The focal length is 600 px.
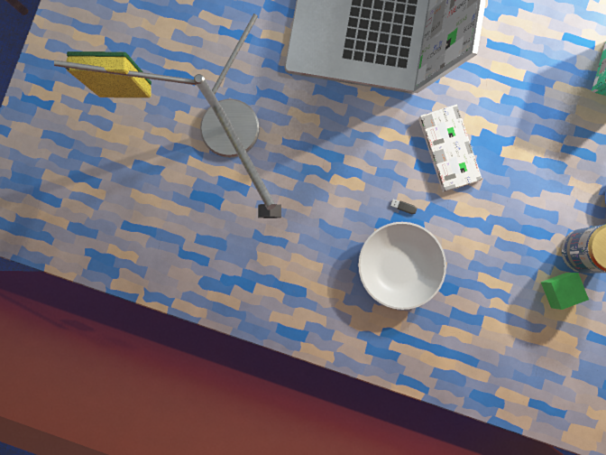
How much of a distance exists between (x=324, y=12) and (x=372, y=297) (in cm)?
49.4

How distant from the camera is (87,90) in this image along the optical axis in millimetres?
1050

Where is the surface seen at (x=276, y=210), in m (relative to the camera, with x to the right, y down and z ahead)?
(-0.036, -0.023, 0.824)

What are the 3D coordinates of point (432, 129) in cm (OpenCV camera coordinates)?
(21.7, -16.4, 100.4)

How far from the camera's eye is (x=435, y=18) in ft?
3.218

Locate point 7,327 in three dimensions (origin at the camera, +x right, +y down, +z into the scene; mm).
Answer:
(-403, 136, 822)

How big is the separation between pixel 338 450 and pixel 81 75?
572 millimetres

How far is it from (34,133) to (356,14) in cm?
59.4

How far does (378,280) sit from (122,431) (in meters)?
0.528

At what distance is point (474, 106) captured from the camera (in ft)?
3.366

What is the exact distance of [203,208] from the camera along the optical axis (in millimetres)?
1027

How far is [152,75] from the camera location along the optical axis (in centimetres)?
75.9

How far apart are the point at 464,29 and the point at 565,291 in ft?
1.437

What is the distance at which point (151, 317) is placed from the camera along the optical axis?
1.295 metres

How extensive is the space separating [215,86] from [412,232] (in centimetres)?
39.6

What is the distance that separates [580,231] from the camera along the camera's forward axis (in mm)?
957

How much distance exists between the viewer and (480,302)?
39.37 inches

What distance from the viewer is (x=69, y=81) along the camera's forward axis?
1052 millimetres
